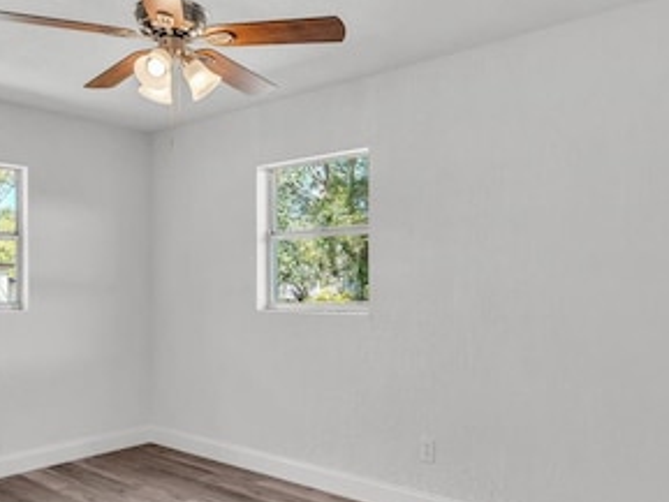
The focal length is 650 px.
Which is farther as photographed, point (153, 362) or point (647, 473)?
point (153, 362)

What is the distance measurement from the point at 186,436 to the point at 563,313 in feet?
9.65

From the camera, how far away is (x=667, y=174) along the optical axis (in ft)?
9.22

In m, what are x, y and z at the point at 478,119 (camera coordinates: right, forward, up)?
(0.73, 3.39, 0.66)

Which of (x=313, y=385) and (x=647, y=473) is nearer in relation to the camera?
(x=647, y=473)

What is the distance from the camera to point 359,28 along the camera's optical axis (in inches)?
124

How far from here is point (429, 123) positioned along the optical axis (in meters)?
3.58

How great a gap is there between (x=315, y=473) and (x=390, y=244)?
4.92 feet

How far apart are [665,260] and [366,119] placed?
1.80 metres

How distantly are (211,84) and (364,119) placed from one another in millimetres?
1377

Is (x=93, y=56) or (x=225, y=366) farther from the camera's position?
(x=225, y=366)

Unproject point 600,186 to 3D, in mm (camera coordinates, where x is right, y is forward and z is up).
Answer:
(1186, 2984, 283)

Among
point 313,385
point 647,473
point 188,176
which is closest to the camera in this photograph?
point 647,473

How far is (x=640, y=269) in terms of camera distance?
286 centimetres

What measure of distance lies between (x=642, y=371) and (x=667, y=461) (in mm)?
382

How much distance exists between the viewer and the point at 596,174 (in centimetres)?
300

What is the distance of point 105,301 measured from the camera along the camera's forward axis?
4.76 meters

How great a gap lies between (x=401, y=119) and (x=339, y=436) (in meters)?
1.90

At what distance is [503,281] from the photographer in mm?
3261

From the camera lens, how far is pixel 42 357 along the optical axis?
4366 millimetres

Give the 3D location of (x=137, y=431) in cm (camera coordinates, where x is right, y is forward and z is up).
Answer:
(-153, 489, -140)

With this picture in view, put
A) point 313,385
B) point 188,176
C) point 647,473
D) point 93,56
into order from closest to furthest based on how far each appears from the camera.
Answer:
point 647,473 → point 93,56 → point 313,385 → point 188,176

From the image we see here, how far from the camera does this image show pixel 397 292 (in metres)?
3.67
